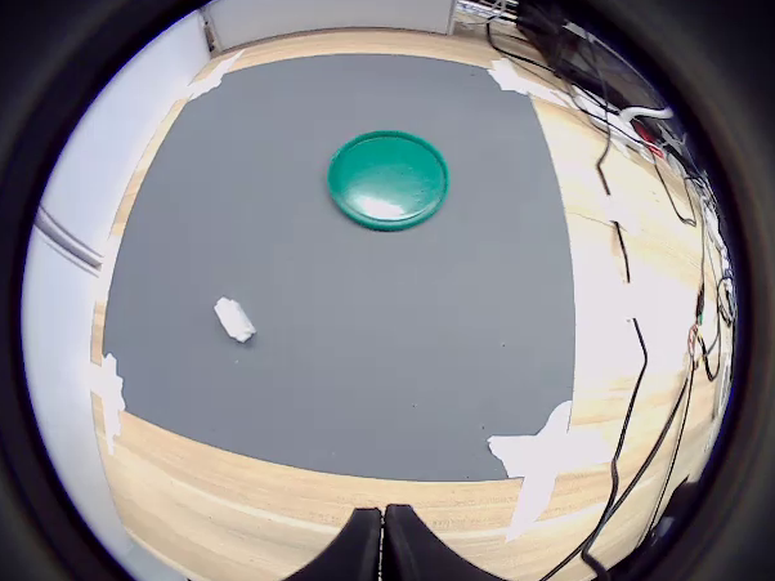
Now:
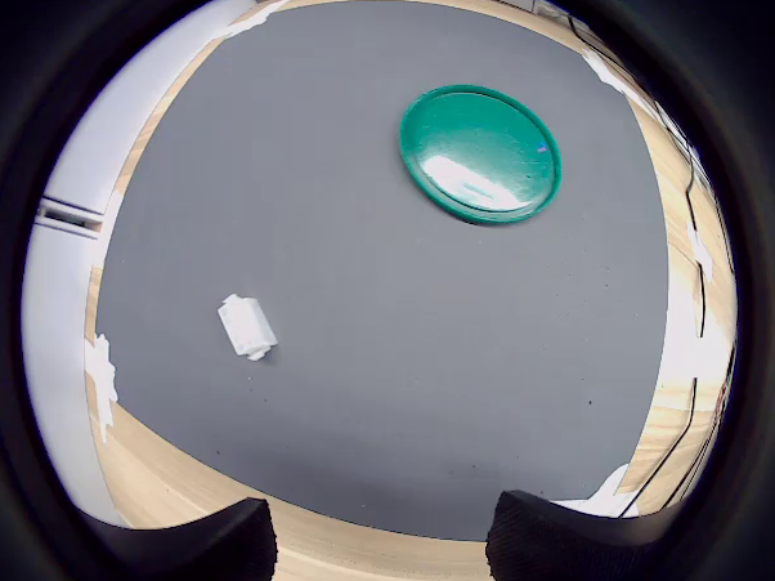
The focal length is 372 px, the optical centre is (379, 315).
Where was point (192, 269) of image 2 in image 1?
[188, 290]
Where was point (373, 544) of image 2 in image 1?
[349, 493]
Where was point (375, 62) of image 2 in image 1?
[308, 122]
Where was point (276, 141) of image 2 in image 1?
[242, 192]
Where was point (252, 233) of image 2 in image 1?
[232, 259]
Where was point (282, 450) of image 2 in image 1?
[266, 414]
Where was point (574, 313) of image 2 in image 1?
[471, 280]
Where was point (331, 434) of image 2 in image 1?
[301, 394]
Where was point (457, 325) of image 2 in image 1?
[380, 300]
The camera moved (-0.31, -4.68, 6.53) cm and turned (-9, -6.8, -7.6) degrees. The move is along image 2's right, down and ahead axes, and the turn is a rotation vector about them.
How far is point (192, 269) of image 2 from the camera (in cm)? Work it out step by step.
In image 1: (188, 290)
Lens distortion: too large to triangulate
Estimated depth ≈ 17.3 cm
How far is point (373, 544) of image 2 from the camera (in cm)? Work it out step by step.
In image 1: (349, 493)
Lens distortion: too large to triangulate
Estimated depth ≈ 15.7 cm
